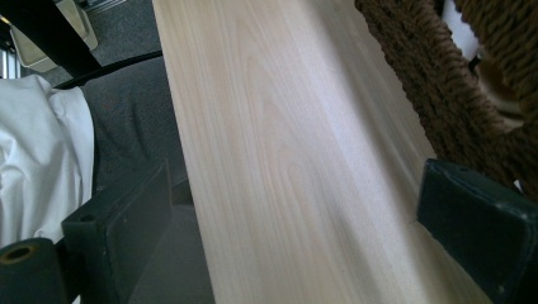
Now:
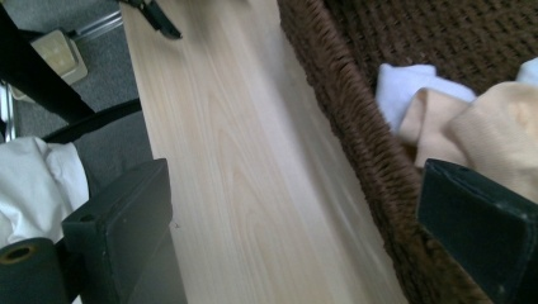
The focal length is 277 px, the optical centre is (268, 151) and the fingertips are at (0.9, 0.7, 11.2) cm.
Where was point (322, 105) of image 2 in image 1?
[375, 26]
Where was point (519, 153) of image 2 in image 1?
out of view
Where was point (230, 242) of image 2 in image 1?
[258, 181]
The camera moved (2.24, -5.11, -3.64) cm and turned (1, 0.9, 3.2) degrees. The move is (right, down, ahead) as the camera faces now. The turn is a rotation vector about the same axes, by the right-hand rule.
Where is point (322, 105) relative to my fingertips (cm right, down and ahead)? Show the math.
Same point in image 1: (375, 26)
Lens distortion: small
Without the rotation = (375, 26) rotated by (-1, -0.9, -3.2) degrees = (362, 27)
Disparity in y = 27 - 105 = -78 px
Pixels from centre = 27 - 151 = -124 px
Depth = (focal length · move down - pixels from centre · move ahead) / disparity = (277 · (-5.11) - (-124) · (-3.64)) / (-78) = (-1415.47 - 451.36) / (-78) = -1866.83 / (-78) = 23.9 cm
Right of the camera = (x - centre x) · depth / focal length = (322 - 268) · 23.9 / 277 = 4.7 cm
Down from the camera = (y - centre y) · depth / focal length = (105 - 151) · 23.9 / 277 = -4.0 cm
Offset = (right, down, depth) - fingertips = (4.7, -4.0, 23.9) - (0.9, 0.7, 11.2) = (3.8, -4.7, 12.7) cm
Between the fingers? no
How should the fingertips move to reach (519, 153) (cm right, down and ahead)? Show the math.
Same point in image 1: out of view, so can't triangulate
Estimated depth ≈ 16.0 cm
Right of the camera = (x - centre x) · depth / focal length = (519 - 268) · 16.0 / 277 = 14.5 cm
Down from the camera = (y - centre y) · depth / focal length = (153 - 151) · 16.0 / 277 = 0.1 cm
Offset = (right, down, depth) - fingertips = (14.5, 0.1, 16.0) - (0.9, 0.7, 11.2) = (13.6, -0.6, 4.8) cm
Between the fingers? no
